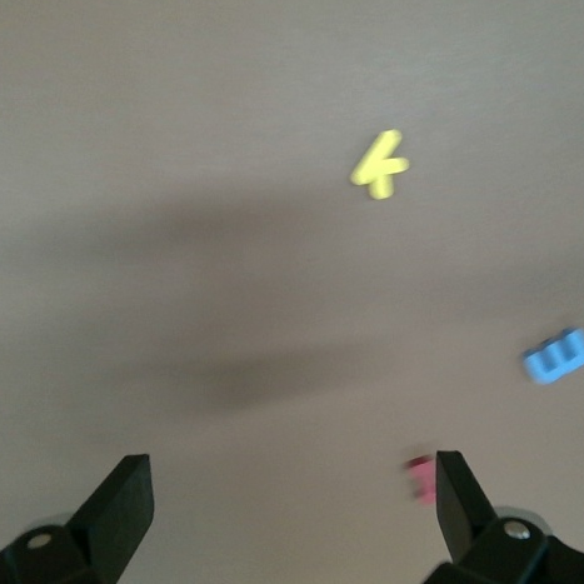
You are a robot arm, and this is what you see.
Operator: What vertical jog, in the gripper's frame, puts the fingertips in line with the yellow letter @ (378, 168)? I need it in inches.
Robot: up: 4.4 inches
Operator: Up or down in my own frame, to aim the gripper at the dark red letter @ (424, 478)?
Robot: down
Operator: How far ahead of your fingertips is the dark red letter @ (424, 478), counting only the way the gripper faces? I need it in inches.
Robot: roughly 5.7 inches
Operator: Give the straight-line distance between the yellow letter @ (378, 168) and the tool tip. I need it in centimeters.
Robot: roughly 16.5 centimeters
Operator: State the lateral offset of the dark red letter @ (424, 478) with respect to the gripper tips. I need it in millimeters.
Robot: right: 78 millimeters
